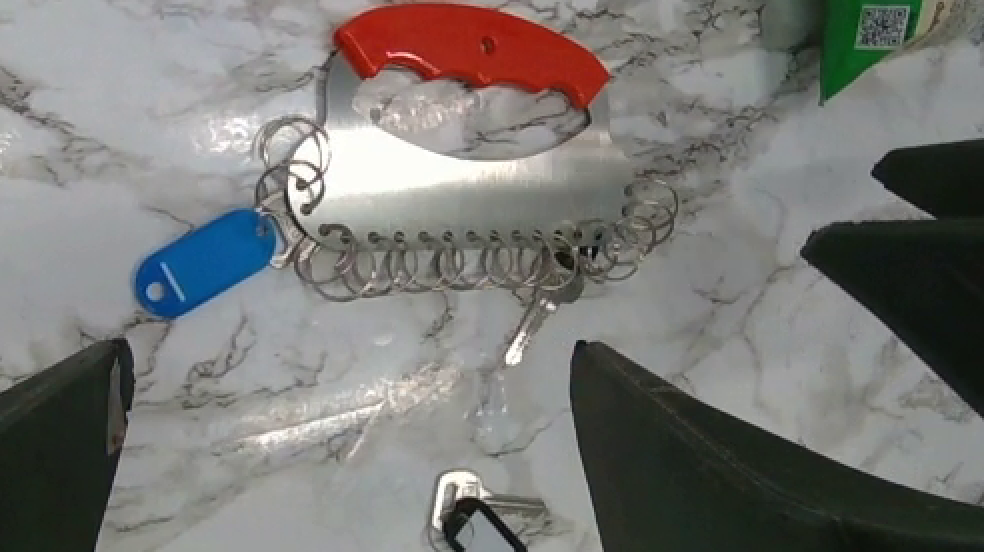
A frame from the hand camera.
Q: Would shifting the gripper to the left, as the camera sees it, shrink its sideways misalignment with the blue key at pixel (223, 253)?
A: yes
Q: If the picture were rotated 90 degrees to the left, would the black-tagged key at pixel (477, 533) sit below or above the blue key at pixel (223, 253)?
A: above
